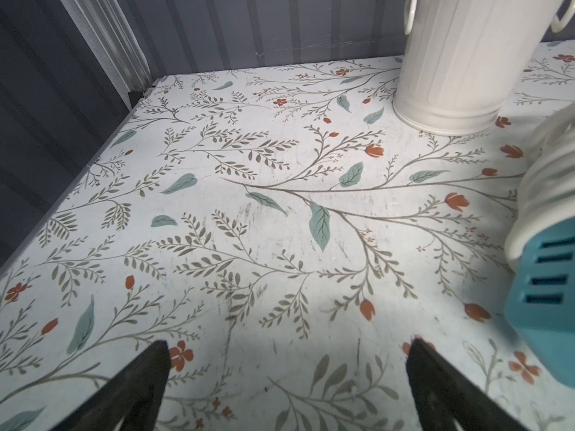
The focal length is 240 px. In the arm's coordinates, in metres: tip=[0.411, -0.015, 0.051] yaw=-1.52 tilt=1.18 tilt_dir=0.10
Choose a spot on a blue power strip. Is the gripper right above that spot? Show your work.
Blue power strip: pixel (568, 306)
Where the gripper would land: (295, 369)
Offset right in the image ≈ 0.110 m
Offset up in the image ≈ 0.011 m
Image right, in the arm's axes = (cos(yaw), sin(yaw)) = (cos(-1.52), sin(-1.52)) = (0.051, -0.999)
Image up, in the arm's axes = (-sin(yaw), cos(yaw)) = (0.999, 0.051)
Move = offset right · image right + offset up · image up = 0.110 · (0.051, -0.999) + 0.011 · (0.999, 0.051) = (0.017, -0.109) m
New position = tip + move = (0.411, -0.015) + (0.017, -0.109) = (0.428, -0.124) m
Distance to move = √(0.017² + (-0.109)²) = 0.110 m
Lined up (within 0.02 m)? 0.110 ≥ 0.02, so no
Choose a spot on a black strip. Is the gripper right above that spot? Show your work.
Black strip: pixel (36, 132)
Where the gripper would land: (295, 369)
Offset right in the image ≈ -0.294 m
Offset up in the image ≈ 0.227 m
Image right, in the arm's axes = (cos(yaw), sin(yaw)) = (cos(-1.52), sin(-1.52)) = (0.051, -0.999)
Image up, in the arm's axes = (-sin(yaw), cos(yaw)) = (0.999, 0.051)
Move = offset right · image right + offset up · image up = -0.294 · (0.051, -0.999) + 0.227 · (0.999, 0.051) = (0.212, 0.305) m
New position = tip + move = (0.411, -0.015) + (0.212, 0.305) = (0.623, 0.290) m
Distance to move = √(0.212² + 0.305²) = 0.371 m
Lined up (within 0.02 m)? 0.371 ≥ 0.02, so no
